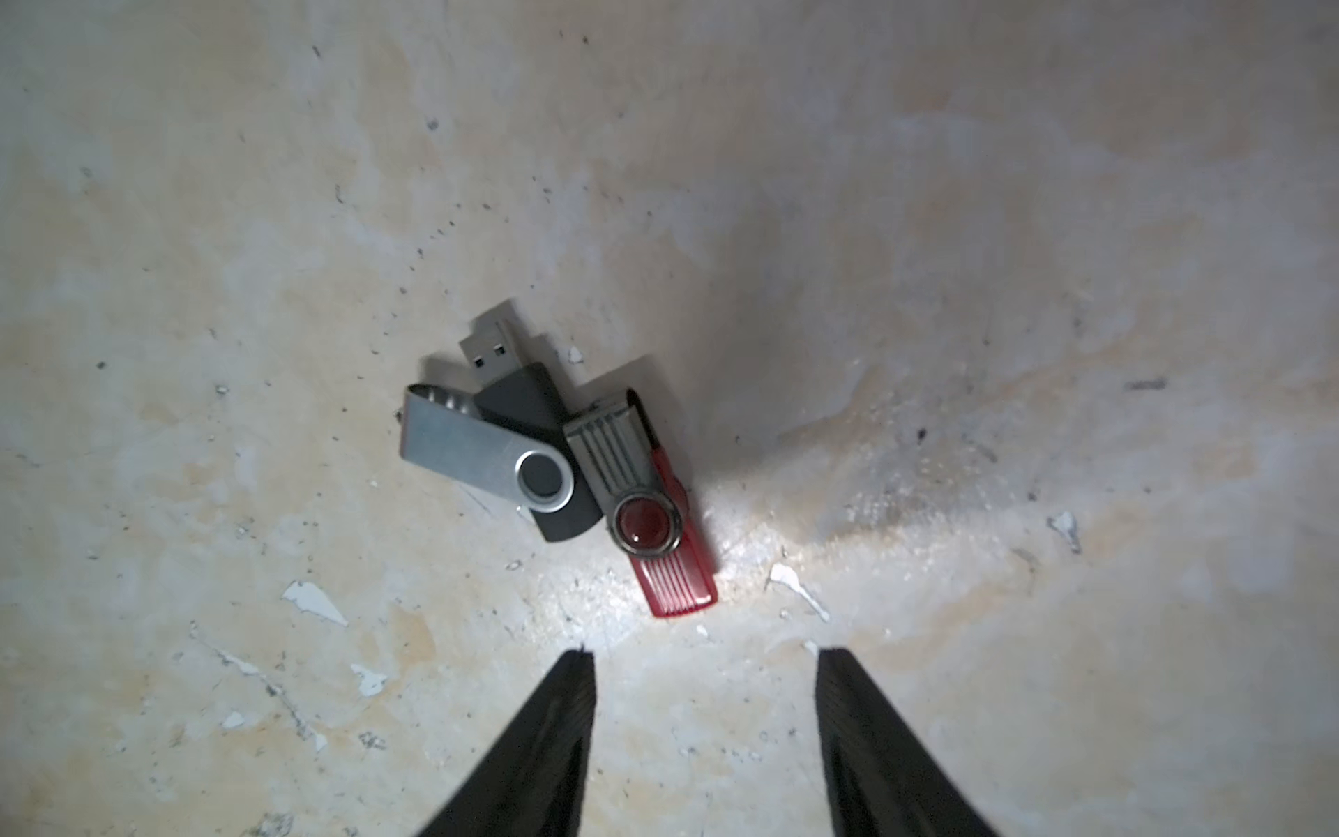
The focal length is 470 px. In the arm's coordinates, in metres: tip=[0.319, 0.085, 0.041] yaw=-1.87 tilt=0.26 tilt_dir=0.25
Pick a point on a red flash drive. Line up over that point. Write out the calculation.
Red flash drive: at (675, 574)
Where the gripper would land: (698, 599)
Error right in the picture: about -0.006 m
Error up in the picture: about 0.006 m
Picture right, in the arm's axes = (cos(yaw), sin(yaw)) = (cos(-1.87), sin(-1.87)) = (-0.295, -0.956)
Picture up, in the arm's axes = (-sin(yaw), cos(yaw)) = (0.956, -0.295)
Move = error right * picture right + error up * picture up = -0.006 * (-0.295, -0.956) + 0.006 * (0.956, -0.295) = (0.008, 0.004) m
Goal = tip + move = (0.319, 0.085) + (0.008, 0.004) = (0.327, 0.089) m
Length of the move = sqrt(0.008^2 + 0.004^2) = 0.009 m
Lined up to begin with (within 0.02 m)? 0.009 < 0.02, so yes
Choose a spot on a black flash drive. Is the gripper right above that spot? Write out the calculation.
Black flash drive: at (523, 404)
Where the gripper would land: (698, 599)
Error right in the picture: about -0.043 m
Error up in the picture: about 0.045 m
Picture right, in the arm's axes = (cos(yaw), sin(yaw)) = (cos(-1.87), sin(-1.87)) = (-0.295, -0.956)
Picture up, in the arm's axes = (-sin(yaw), cos(yaw)) = (0.956, -0.295)
Move = error right * picture right + error up * picture up = -0.043 * (-0.295, -0.956) + 0.045 * (0.956, -0.295) = (0.056, 0.028) m
Goal = tip + move = (0.319, 0.085) + (0.056, 0.028) = (0.375, 0.113) m
Length of the move = sqrt(0.056^2 + 0.028^2) = 0.063 m
Lined up (within 0.02 m)? 0.063 >= 0.02, so no
